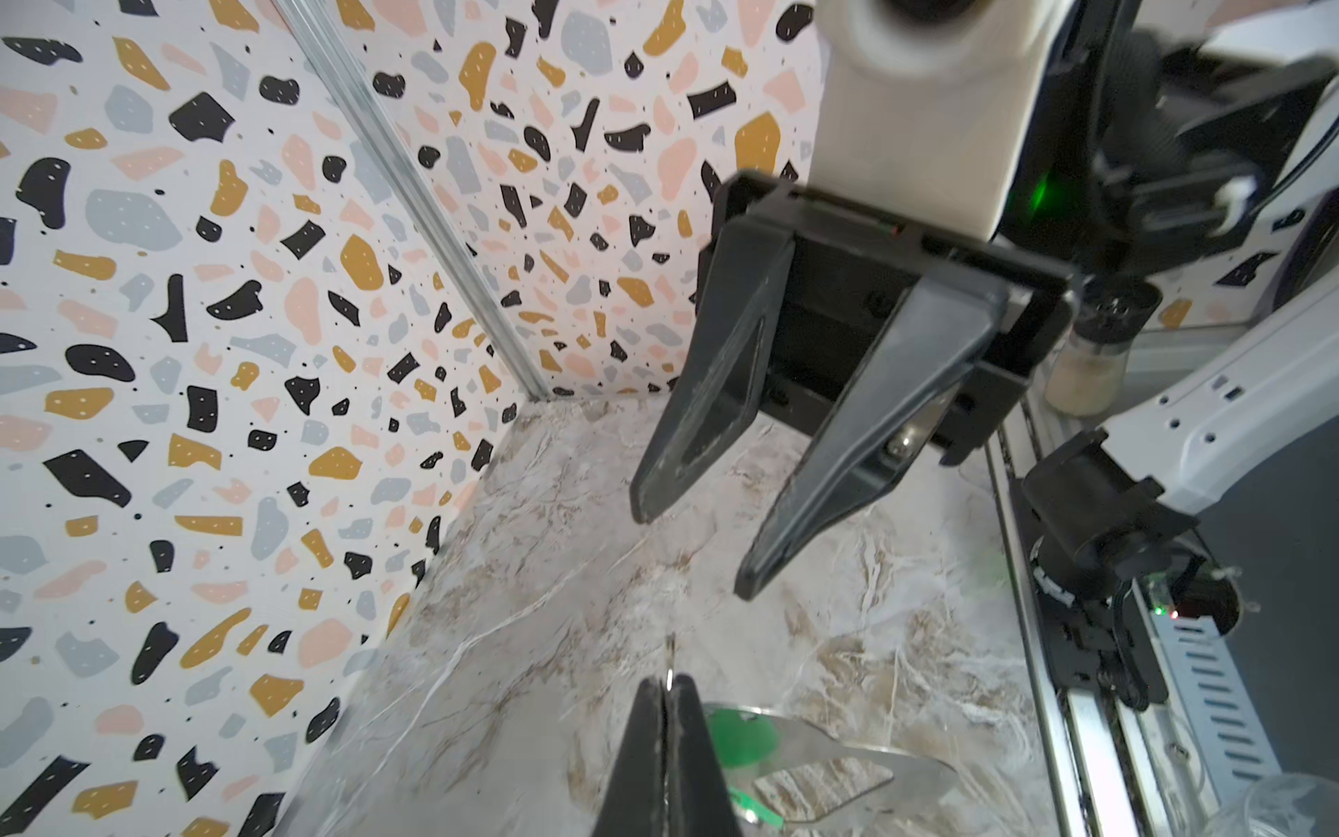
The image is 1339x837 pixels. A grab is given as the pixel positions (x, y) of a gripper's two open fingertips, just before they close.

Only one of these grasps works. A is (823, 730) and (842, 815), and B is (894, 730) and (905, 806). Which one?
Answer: B

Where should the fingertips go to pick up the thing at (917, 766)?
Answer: [[898, 741], [905, 794]]

